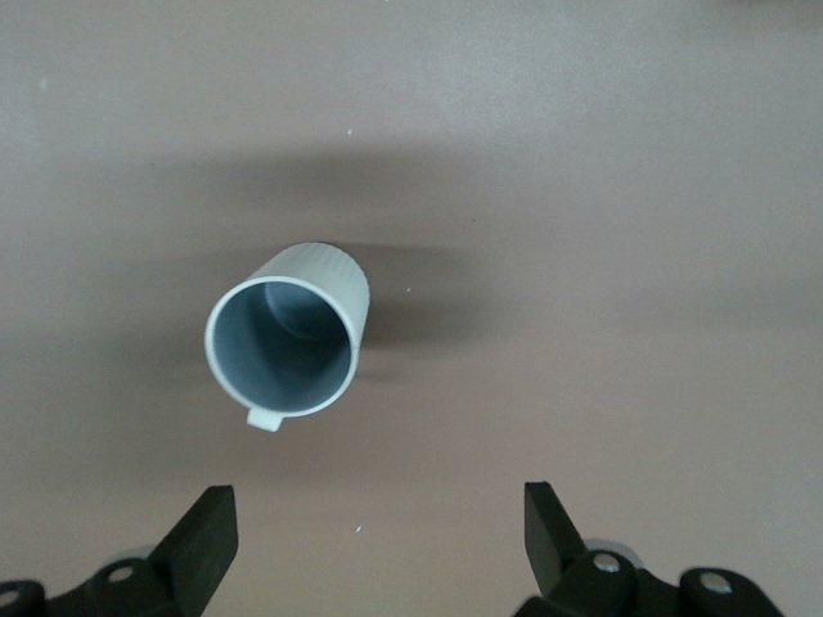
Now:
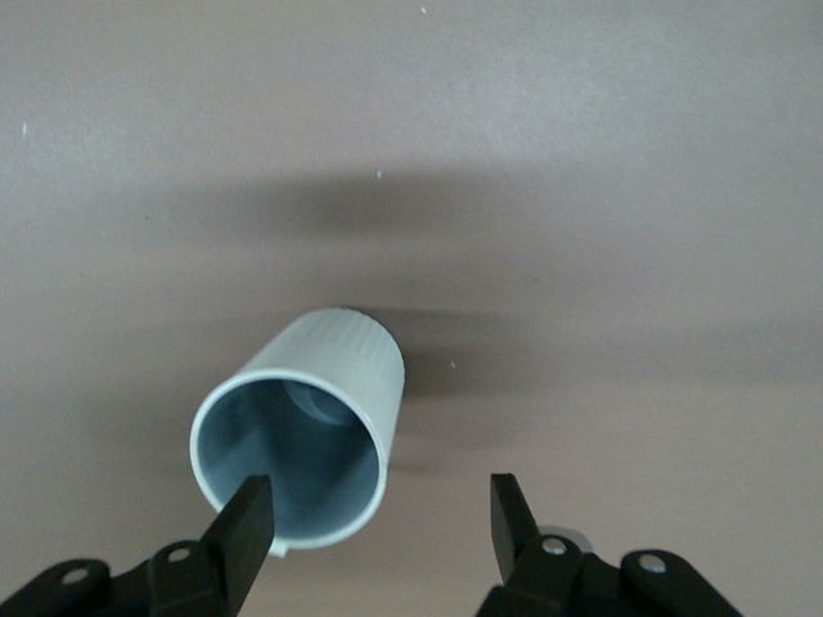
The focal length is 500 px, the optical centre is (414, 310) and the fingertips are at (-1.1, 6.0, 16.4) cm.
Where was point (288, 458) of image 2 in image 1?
[277, 362]
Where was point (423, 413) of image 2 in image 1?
[385, 329]
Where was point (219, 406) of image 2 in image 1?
[231, 303]
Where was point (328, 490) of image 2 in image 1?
[311, 381]
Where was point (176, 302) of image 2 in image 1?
[176, 238]
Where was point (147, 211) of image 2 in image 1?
[148, 166]
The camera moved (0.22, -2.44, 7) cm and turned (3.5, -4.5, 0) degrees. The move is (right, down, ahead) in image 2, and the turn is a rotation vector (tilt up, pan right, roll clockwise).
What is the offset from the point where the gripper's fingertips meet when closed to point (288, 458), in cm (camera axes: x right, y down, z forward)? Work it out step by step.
Match in image 1: (277, 362)
Lens distortion: small
With the camera's turn undone = (277, 362) rotated by (-3.5, 4.5, 0) degrees = (317, 392)
Parallax in y = 392 − 458 = -66 px
Pixels from centre = 392 − 310 = 82 px
Depth = (focal length × move down − pixels from centre × move ahead) / parallax = (500 × (-2.44) − 82 × 7) / (-66) = (-1220 − 574) / (-66) = -1794 / (-66) = 27.2 cm
Right of the camera = (x − centre x) × depth / focal length = (288 − 414) × 27.2 / 500 = -6.9 cm
Down from the camera = (y − centre y) × depth / focal length = (458 − 310) × 27.2 / 500 = 8.1 cm
Offset = (right, down, depth) − fingertips = (-6.9, 8.1, 27.2) − (-1.1, 6.0, 16.4) = (-5.8, 2.1, 10.8) cm
Would the fingertips close on that exact spot? no
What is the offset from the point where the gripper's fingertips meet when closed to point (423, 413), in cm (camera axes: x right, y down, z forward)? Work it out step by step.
Match in image 1: (385, 329)
Lens distortion: small
With the camera's turn undone = (385, 329) rotated by (-3.5, 4.5, 0) degrees = (424, 360)
Parallax in y = 360 − 413 = -53 px
Pixels from centre = 360 − 310 = 50 px
Depth = (focal length × move down − pixels from centre × move ahead) / parallax = (500 × (-2.44) − 50 × 7) / (-53) = (-1220 − 350) / (-53) = -1570 / (-53) = 29.6 cm
Right of the camera = (x − centre x) × depth / focal length = (423 − 414) × 29.6 / 500 = 0.5 cm
Down from the camera = (y − centre y) × depth / focal length = (413 − 310) × 29.6 / 500 = 6.1 cm
Offset = (right, down, depth) − fingertips = (0.5, 6.1, 29.6) − (-1.1, 6.0, 16.4) = (1.6, 0.1, 13.2) cm
Would the fingertips close on that exact spot? no
